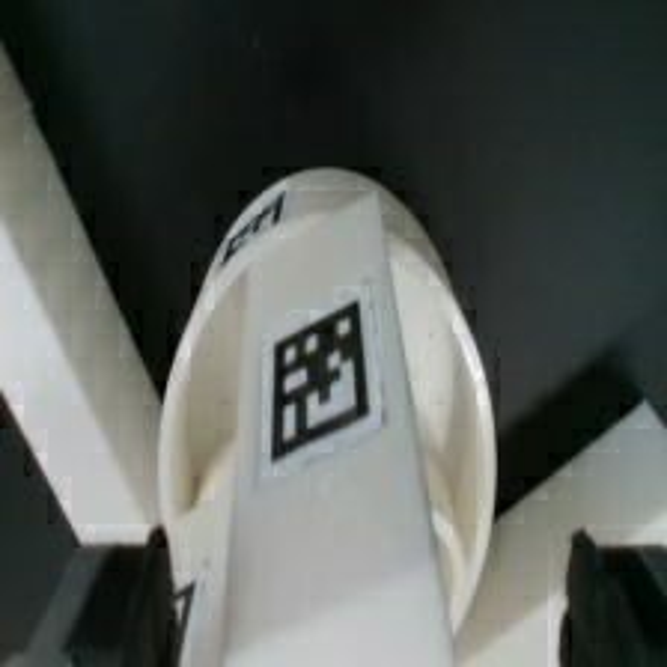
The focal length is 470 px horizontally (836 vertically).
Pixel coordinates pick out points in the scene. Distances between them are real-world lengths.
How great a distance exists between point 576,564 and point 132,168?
13.9 cm

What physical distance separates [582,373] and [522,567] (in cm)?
4.4

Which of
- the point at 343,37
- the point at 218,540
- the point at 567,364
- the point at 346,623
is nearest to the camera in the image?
the point at 346,623

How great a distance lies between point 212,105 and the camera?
0.487 ft

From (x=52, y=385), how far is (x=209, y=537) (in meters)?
0.055

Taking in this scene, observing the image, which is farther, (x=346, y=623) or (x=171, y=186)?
(x=171, y=186)

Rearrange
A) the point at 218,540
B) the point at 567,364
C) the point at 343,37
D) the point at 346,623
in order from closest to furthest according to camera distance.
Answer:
the point at 346,623 → the point at 218,540 → the point at 343,37 → the point at 567,364

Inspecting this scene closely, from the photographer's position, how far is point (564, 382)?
16.8cm

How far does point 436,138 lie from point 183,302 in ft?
0.297

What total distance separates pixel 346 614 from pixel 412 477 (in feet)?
0.052

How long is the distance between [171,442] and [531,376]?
0.400ft

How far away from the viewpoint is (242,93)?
14.7cm

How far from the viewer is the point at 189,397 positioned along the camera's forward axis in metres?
0.141

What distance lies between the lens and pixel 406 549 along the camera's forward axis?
0.233 ft

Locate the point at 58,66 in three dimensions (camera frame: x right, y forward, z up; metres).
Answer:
(-0.087, 0.146, 0.046)

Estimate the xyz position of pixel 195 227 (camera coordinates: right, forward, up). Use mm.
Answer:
(-48, 157, 19)

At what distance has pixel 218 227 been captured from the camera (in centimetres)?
15.7

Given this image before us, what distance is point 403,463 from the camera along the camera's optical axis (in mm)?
77

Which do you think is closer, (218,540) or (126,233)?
(218,540)

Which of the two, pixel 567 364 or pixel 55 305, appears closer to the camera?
pixel 55 305

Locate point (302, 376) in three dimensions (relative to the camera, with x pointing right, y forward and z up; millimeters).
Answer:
(-7, 96, -6)

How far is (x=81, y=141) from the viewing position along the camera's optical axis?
0.151 m

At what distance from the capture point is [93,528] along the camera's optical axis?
14.7cm
